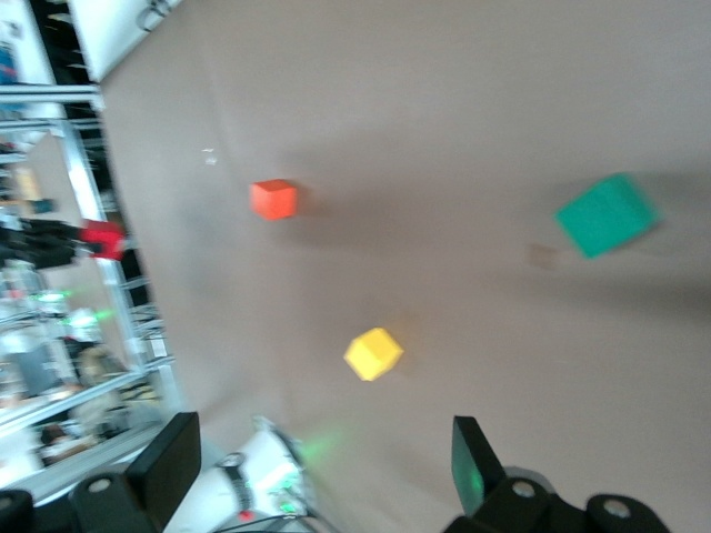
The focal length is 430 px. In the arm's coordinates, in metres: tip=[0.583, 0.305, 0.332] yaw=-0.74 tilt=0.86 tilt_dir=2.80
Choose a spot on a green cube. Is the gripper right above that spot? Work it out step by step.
Green cube: pixel (606, 217)
Going straight down, the gripper lands at: (602, 242)
Offset right in the image ~ -0.002 m
Offset up in the image ~ 0.021 m
Image right, in the arm's axes = (cos(yaw), sin(yaw)) = (cos(-0.74), sin(-0.74)) = (0.738, -0.674)
Image up, in the arm's axes = (-sin(yaw), cos(yaw)) = (0.674, 0.738)
Move = offset right * image right + offset up * image up = -0.002 * (0.738, -0.674) + 0.021 * (0.674, 0.738) = (0.013, 0.017) m
New position = tip + move = (0.583, 0.305) + (0.013, 0.017) = (0.596, 0.322) m
Distance to move = sqrt(0.013**2 + 0.017**2) = 0.021 m
Lined up (within 0.02 m)? 0.021 >= 0.02, so no
